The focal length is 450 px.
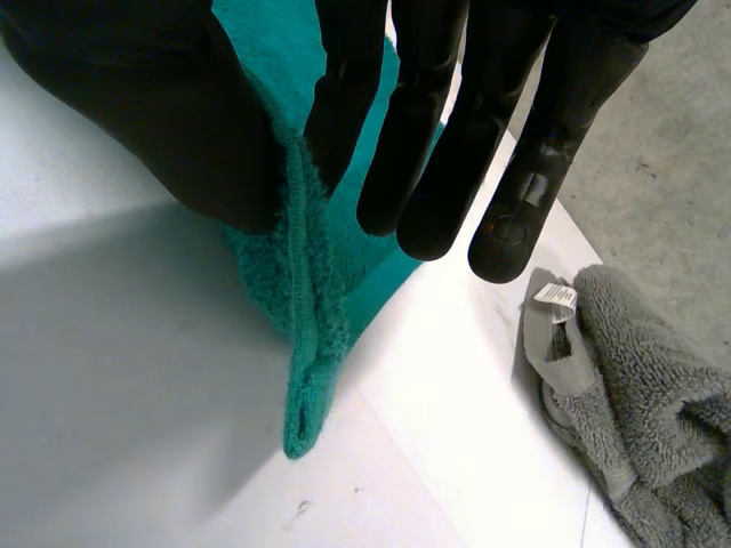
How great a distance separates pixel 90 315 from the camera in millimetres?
132

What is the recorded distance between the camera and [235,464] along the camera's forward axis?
139 mm

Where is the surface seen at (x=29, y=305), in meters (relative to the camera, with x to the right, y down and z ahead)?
(-0.091, 0.010, 0.122)

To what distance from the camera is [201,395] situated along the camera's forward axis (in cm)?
14.2

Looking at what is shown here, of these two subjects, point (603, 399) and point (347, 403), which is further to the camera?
point (603, 399)

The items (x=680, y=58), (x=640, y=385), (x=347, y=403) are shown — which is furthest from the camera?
(x=680, y=58)

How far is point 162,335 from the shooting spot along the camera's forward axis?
144 millimetres

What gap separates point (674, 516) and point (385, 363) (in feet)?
0.693

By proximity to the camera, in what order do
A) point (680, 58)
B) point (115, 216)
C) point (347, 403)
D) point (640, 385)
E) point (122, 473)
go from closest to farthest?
point (122, 473)
point (115, 216)
point (347, 403)
point (640, 385)
point (680, 58)

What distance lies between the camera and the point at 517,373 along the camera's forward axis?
0.284m

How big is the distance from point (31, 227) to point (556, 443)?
0.285 meters

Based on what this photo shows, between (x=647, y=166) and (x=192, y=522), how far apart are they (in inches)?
25.16

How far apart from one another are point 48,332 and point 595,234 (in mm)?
653

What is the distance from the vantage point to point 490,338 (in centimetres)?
28.4

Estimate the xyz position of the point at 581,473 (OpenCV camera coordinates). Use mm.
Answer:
(137, 126, 277)

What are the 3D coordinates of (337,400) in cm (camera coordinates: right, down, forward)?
(-0.9, 5.1, 17.8)

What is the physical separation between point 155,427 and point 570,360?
0.693 ft

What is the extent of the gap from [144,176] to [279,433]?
0.352ft

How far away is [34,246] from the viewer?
13.1 centimetres

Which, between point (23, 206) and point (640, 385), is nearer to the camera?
point (23, 206)

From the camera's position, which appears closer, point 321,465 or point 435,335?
point 321,465

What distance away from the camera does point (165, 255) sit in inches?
6.22

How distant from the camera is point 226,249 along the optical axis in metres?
0.178
